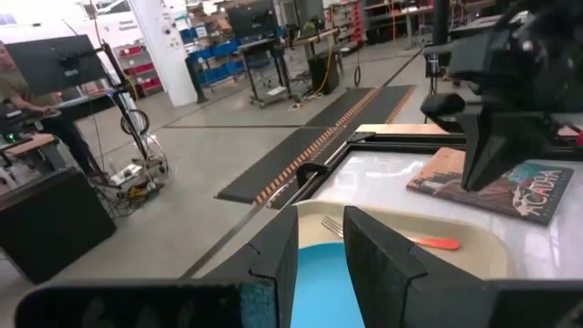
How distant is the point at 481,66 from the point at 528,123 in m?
0.060

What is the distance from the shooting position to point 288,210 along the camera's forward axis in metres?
0.100

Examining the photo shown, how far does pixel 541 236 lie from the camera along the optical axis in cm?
44.7

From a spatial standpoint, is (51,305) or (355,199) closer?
(51,305)

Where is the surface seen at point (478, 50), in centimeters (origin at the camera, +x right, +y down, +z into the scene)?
(14.5, -9.2, 23.0)

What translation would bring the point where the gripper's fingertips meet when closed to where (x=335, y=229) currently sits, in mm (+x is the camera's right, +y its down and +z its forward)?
(68, 98, 456)

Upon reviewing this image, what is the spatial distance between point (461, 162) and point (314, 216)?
1.209ft

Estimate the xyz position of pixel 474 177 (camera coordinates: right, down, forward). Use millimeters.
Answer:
(163, 9, 266)

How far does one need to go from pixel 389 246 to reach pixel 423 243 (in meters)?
0.468

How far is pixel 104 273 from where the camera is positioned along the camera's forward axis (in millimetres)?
2110

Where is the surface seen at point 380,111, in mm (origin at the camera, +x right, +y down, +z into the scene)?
(998, -654, 3435)

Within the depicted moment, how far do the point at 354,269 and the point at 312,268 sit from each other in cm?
39.1

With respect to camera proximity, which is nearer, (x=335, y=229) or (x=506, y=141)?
(x=506, y=141)

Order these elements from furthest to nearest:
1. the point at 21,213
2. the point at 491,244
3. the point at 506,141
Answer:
the point at 21,213
the point at 491,244
the point at 506,141

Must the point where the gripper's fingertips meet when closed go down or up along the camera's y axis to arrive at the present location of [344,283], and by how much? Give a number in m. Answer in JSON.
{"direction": "down", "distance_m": 0.146}

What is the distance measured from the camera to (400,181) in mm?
684

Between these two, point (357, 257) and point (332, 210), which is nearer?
point (357, 257)

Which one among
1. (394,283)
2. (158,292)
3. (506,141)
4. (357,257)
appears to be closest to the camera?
(158,292)

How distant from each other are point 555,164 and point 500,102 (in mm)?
504

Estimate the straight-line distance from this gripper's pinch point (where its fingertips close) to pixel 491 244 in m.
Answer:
0.425

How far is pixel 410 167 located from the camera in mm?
732

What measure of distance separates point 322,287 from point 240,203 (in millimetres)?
2126

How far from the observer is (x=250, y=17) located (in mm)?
4604

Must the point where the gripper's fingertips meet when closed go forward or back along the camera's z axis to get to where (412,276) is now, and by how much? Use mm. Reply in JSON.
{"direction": "back", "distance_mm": 51}

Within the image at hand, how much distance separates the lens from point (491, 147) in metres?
0.254

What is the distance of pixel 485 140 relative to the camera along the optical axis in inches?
10.11

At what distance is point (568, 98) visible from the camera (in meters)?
0.212
